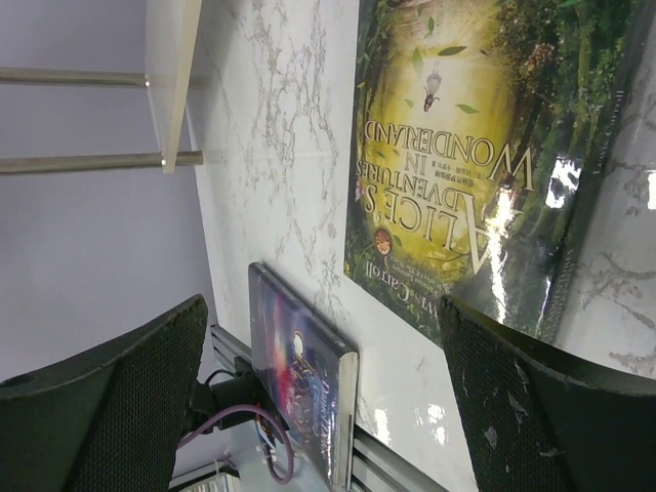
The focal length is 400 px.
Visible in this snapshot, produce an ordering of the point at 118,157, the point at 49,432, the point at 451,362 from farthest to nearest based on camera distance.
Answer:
the point at 118,157
the point at 451,362
the point at 49,432

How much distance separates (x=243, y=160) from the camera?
0.502m

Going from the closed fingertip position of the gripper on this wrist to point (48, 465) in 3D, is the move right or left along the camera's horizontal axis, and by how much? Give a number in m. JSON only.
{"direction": "left", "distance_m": 0.043}

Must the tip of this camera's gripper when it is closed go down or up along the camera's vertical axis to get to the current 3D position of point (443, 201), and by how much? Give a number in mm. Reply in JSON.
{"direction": "up", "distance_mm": 43}

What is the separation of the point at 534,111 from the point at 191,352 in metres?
0.149

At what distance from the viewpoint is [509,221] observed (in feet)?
0.539

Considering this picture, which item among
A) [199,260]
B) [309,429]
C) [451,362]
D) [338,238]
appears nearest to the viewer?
[451,362]

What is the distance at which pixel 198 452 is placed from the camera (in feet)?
2.731

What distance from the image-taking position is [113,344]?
98 mm

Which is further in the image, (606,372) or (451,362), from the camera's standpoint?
(451,362)

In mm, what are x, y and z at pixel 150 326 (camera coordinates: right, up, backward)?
(-49, -22, -112)

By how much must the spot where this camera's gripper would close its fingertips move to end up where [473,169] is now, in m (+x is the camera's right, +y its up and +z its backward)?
(0.067, 0.055, -0.027)

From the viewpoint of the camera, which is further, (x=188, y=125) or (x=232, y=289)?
(x=188, y=125)

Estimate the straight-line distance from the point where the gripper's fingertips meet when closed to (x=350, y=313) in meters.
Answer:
0.178

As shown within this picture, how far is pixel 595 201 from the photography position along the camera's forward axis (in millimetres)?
147

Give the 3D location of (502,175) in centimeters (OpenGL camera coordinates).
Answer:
(7.3, 2.9, -16.4)

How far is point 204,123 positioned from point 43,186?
335 mm

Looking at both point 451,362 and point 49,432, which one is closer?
point 49,432

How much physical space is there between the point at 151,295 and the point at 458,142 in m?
0.760

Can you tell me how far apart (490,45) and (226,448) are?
2.993ft

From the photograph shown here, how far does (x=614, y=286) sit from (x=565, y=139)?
2.26 inches

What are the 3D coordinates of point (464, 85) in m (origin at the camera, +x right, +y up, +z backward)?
(0.060, 0.070, -0.173)

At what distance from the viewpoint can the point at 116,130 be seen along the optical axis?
776 mm

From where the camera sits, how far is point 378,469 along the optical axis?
12.57 inches

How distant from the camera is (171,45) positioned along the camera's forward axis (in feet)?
1.545

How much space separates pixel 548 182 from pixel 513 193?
0.015 m

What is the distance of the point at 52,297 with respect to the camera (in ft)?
2.373
